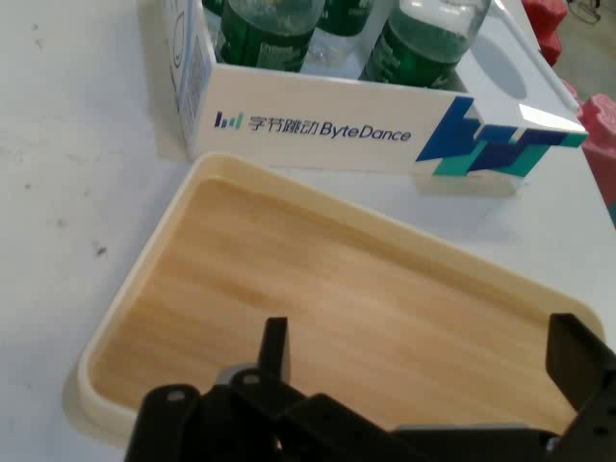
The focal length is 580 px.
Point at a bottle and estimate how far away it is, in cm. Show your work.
Position in the image: (426, 36)
Edges: (388, 21), (460, 57)
Apparent size = √((460 - 388)² + (57 - 21)²) = 80 px
Actual size ≈ 5.5 cm
Depth = focal length × actual size / apparent size = 580 × 5.5 / 80 = 39.9 cm
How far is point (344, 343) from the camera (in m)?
0.348
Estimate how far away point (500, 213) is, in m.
0.475
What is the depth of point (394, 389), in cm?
33.9
